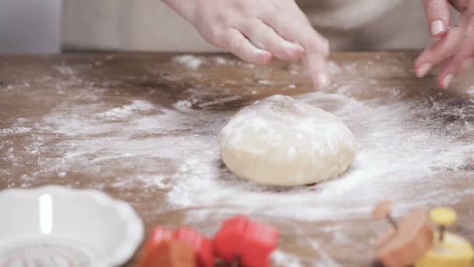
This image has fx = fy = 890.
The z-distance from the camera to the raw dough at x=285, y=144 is 98.3 cm.
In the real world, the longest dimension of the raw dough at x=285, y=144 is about 15.0 cm.
